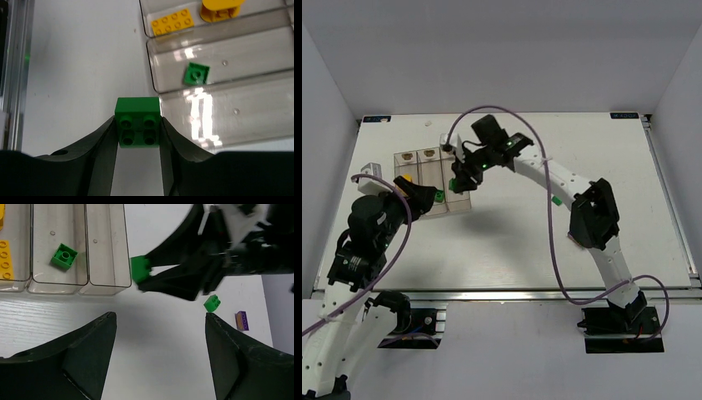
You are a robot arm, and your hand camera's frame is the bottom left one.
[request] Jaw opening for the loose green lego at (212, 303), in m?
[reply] About 0.050 m.
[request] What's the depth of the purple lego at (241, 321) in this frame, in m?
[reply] About 0.662 m.
